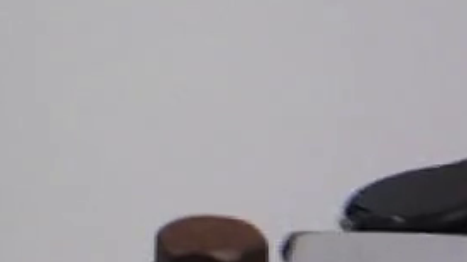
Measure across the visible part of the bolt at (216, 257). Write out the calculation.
True size ≈ 1.3 cm
Opposite edges: (156, 257), (267, 257)
Size in the image = 267 - 156 = 111 px
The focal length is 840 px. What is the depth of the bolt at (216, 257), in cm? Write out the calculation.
Distance from the camera = focal length × true size / size in the image = 840 × 1.3 / 111 = 9.8 cm
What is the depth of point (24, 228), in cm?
76.2
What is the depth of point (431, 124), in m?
0.625
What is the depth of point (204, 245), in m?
0.099
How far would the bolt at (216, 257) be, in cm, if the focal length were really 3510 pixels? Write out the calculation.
Distance from the camera = focal length × true size / size in the image = 3510 × 1.3 / 111 = 41.1 cm
